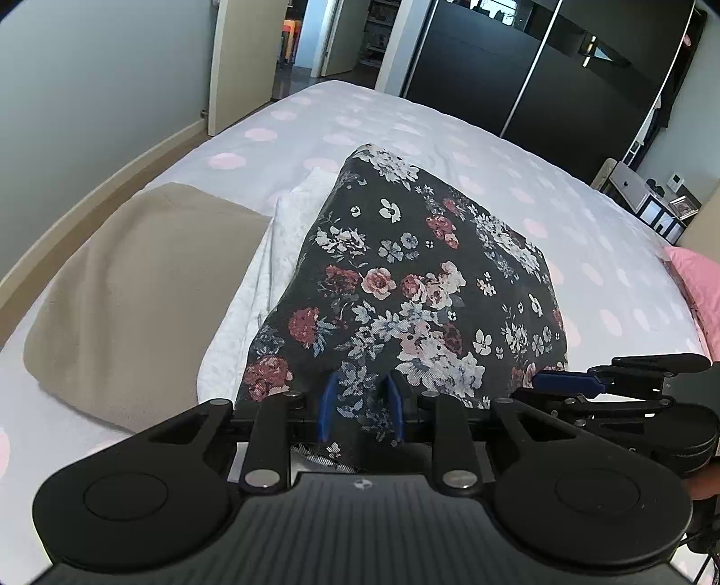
front-most of point (282,121), point (170,305) = Point (170,305)
estimated depth of point (79,351) = 23.0 centimeters
depth at point (167,298) = 27.3 centimeters
direct distance point (79,351)–point (543,56) = 224.6 centimeters
depth reading for point (111,325) = 24.2 centimeters
3D distance between point (111,325) and point (282,121) = 65.7 centimeters
depth of point (543,56) = 132.8 centimeters
